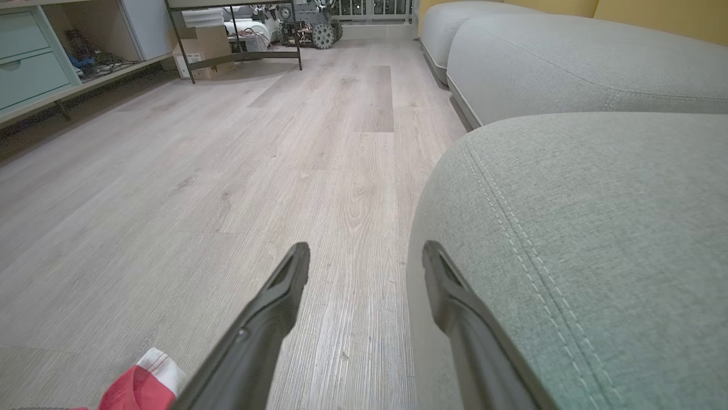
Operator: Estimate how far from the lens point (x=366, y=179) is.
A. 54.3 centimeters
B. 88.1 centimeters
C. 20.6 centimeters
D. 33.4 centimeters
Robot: B. 88.1 centimeters
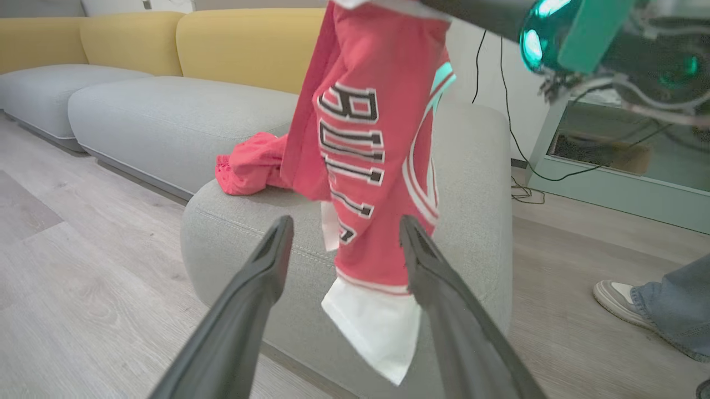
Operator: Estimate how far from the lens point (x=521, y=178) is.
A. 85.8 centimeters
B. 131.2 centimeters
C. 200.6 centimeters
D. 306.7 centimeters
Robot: B. 131.2 centimeters
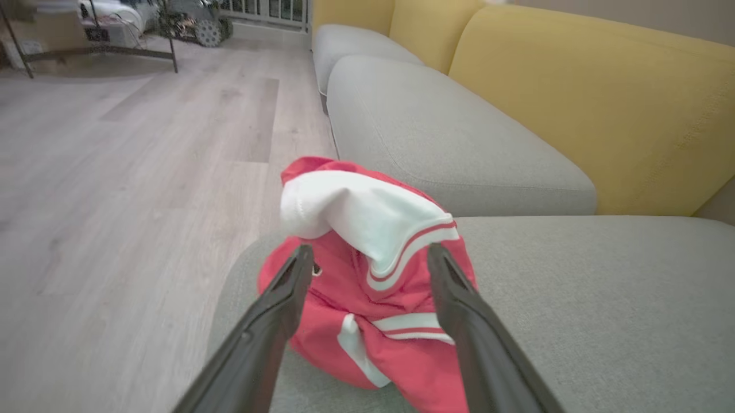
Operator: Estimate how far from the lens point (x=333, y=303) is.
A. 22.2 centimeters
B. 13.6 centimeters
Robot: A. 22.2 centimeters
